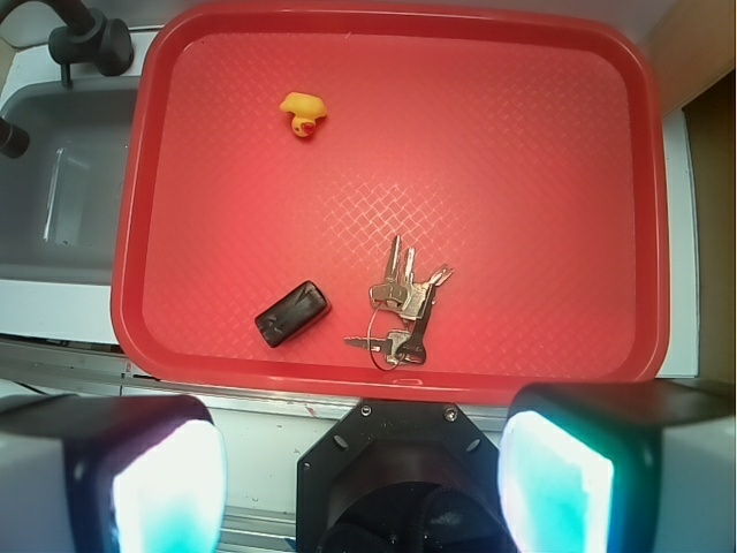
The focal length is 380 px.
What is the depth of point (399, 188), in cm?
28.9
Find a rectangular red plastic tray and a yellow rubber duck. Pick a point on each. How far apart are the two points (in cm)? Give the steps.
Rectangular red plastic tray: at (646, 173), depth ≈ 27.7 cm
Yellow rubber duck: at (302, 114), depth ≈ 27.7 cm
Offset across the image ≈ 26.8 cm
Depth offset = 27.7 - 27.7 = 0.0 cm
Distance = sqrt(offset across the image^2 + depth offset^2) = sqrt(26.8^2 + 0.0^2) = 26.8 cm
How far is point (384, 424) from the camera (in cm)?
26.2
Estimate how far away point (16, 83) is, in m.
0.317
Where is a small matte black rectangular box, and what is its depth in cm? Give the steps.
Location: (290, 311)
Edges: (261, 333), (321, 293)
Span in the image = sqrt((321 - 261)^2 + (333 - 293)^2) = 72 px
Real span ≈ 4.7 cm
Distance from the camera = focal length * real span / span in the image = 380 * 4.7 / 72 = 24.8 cm
